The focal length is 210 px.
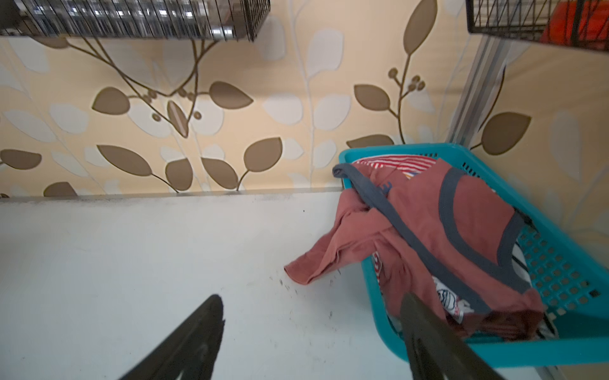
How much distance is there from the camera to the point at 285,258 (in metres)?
0.391

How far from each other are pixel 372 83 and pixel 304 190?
0.873ft

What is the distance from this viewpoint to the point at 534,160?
31.3cm

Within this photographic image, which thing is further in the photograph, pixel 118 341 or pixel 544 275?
pixel 118 341

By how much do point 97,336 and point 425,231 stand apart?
488 millimetres

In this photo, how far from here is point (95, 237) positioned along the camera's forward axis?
45.5 centimetres

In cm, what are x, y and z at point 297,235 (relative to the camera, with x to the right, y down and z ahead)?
(-2.2, 9.1, 42.8)

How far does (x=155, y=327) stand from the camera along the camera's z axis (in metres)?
0.317

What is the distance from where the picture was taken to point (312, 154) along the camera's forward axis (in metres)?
0.512

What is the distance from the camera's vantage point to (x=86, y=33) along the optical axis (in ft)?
0.757

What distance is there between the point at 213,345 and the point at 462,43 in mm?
508

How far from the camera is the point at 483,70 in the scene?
37.2 centimetres

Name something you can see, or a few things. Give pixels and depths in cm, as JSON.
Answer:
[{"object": "teal basket", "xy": [560, 263], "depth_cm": 25.8}]

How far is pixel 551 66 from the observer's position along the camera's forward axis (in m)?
0.281

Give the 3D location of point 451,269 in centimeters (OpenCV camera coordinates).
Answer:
(17.3, 9.4, 25.7)

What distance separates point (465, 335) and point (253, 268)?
1.033 ft

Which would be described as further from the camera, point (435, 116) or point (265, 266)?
point (435, 116)

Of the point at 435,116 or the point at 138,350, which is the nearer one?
the point at 138,350
